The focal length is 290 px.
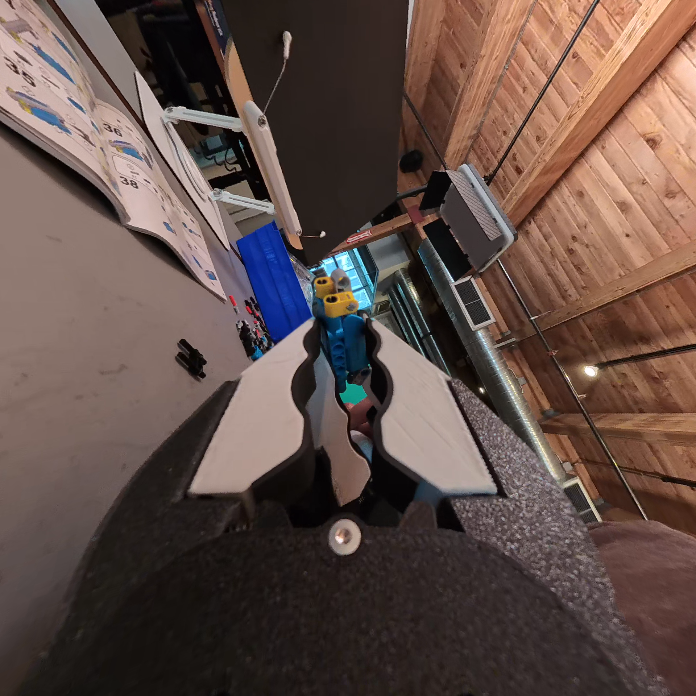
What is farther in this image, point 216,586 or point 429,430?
point 429,430

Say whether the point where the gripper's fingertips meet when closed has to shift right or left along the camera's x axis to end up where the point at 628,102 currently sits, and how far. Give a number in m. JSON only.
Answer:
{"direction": "right", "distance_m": 1.999}

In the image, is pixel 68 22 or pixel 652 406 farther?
pixel 652 406

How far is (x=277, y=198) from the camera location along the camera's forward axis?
47.4cm

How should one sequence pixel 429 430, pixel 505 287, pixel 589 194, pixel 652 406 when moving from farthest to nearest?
1. pixel 505 287
2. pixel 652 406
3. pixel 589 194
4. pixel 429 430

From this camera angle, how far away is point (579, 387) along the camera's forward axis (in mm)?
3487

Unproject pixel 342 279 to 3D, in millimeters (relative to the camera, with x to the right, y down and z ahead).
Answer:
(-3, -33, 140)

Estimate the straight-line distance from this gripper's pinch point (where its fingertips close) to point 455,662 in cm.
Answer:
12.8

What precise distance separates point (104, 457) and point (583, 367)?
4241 millimetres

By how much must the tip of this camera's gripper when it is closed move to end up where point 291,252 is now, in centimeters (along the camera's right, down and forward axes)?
(-15.6, -25.0, 65.4)

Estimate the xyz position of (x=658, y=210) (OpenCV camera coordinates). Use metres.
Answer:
(2.277, -1.009, 2.141)

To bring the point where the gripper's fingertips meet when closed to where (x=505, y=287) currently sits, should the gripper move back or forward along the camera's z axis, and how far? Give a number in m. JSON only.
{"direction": "forward", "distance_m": 3.844}

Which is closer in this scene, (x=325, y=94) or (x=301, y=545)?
(x=301, y=545)

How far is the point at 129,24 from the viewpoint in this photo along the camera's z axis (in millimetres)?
2054

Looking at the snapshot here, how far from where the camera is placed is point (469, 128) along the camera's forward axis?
344.3cm

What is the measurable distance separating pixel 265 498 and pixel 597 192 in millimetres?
3515

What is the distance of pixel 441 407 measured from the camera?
84mm

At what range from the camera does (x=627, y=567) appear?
250 millimetres

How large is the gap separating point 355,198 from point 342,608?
672mm

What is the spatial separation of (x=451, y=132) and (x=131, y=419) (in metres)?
4.355

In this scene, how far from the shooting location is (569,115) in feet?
7.055

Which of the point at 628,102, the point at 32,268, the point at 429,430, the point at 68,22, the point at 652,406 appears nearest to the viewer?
the point at 429,430

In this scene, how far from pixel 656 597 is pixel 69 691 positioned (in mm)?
351

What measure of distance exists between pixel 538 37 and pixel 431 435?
3.960 m

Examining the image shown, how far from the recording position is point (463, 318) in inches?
151.78

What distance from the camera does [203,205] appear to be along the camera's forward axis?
0.492 metres

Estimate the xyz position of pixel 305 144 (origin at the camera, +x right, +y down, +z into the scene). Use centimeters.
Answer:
(-6.5, -31.3, 44.9)
